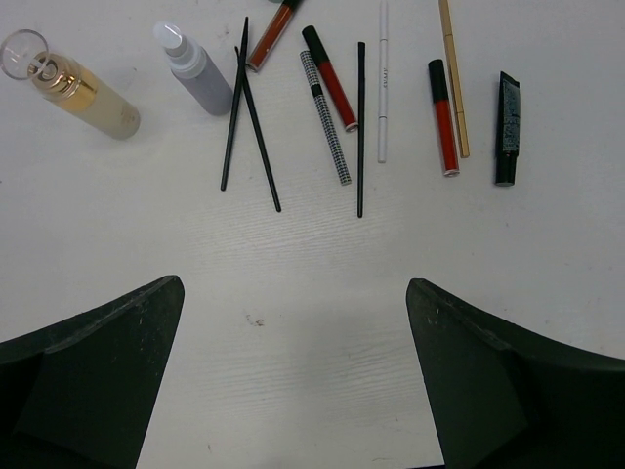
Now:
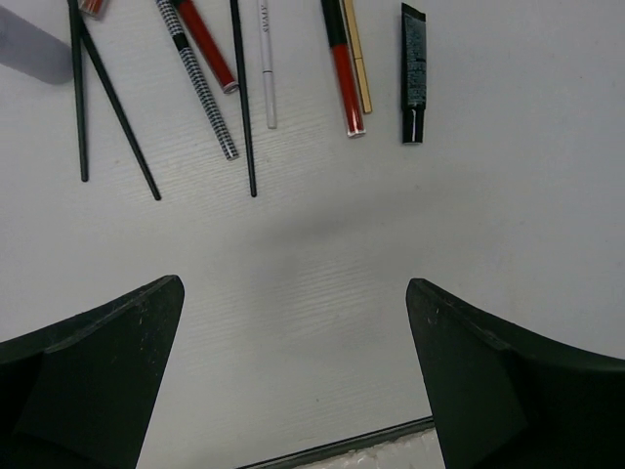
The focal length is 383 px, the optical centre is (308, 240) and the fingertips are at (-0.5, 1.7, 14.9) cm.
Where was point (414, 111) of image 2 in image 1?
[508, 156]
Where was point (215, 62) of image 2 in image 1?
[341, 106]
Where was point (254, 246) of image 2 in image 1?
[354, 260]
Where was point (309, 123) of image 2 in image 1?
[412, 161]
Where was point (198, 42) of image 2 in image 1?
[330, 91]
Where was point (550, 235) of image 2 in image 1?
out of view
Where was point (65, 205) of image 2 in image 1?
[203, 208]
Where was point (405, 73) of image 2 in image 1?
[501, 126]
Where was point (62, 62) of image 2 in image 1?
[226, 99]
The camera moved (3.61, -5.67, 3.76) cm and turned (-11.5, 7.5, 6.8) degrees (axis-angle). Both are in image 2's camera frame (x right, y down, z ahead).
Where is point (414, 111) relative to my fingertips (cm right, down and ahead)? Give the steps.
Same point in image 1: (508, 156)
Lens distortion: small
With the camera's turn undone = (508, 156) rotated by (11.5, -7.5, -6.8) degrees = (444, 57)
Disparity in y = 57 - 111 = -54 px
Pixels from centre = 57 - 240 = -183 px
Depth = (focal length × move down - pixels from centre × move ahead) / disparity = (383 × (-5.67) - (-183) × 3.76) / (-54) = (-2171.61 - (-688.08)) / (-54) = -1483.53 / (-54) = 27.5 cm
Right of the camera = (x - centre x) × depth / focal length = (414 - 308) × 27.5 / 383 = 7.6 cm
Down from the camera = (y - centre y) × depth / focal length = (111 - 240) × 27.5 / 383 = -9.3 cm
From the fingertips = (right, down, depth) - fingertips = (7.6, -9.3, 27.5) - (-0.5, 1.7, 14.9) = (8.1, -11.0, 12.6) cm
Is that point where the fingertips would close? no
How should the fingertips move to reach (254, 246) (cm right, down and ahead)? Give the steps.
Same point in image 1: (354, 260)
Lens distortion: small
With the camera's turn undone = (354, 260) rotated by (11.5, -7.5, -6.8) degrees = (301, 180)
Disparity in y = 180 - 246 = -66 px
Pixels from centre = 180 - 240 = -60 px
Depth = (focal length × move down - pixels from centre × move ahead) / disparity = (383 × (-5.67) - (-60) × 3.76) / (-66) = (-2171.61 - (-225.6)) / (-66) = -1946.01 / (-66) = 29.5 cm
Right of the camera = (x - centre x) × depth / focal length = (254 - 308) × 29.5 / 383 = -4.2 cm
Down from the camera = (y - centre y) × depth / focal length = (246 - 240) × 29.5 / 383 = 0.5 cm
From the fingertips = (right, down, depth) - fingertips = (-4.2, 0.5, 29.5) - (-0.5, 1.7, 14.9) = (-3.7, -1.2, 14.6) cm
Is that point where the fingertips would close? no
